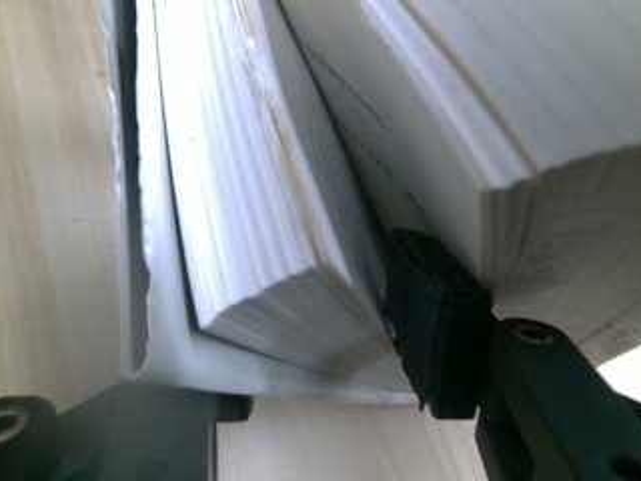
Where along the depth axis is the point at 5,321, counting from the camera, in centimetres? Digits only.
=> 16.1
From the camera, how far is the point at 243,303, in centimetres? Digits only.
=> 6.5
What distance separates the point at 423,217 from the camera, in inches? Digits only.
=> 3.5
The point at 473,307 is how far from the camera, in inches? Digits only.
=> 2.8
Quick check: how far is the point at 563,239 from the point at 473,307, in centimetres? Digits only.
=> 2.0
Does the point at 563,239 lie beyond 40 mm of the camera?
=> Yes
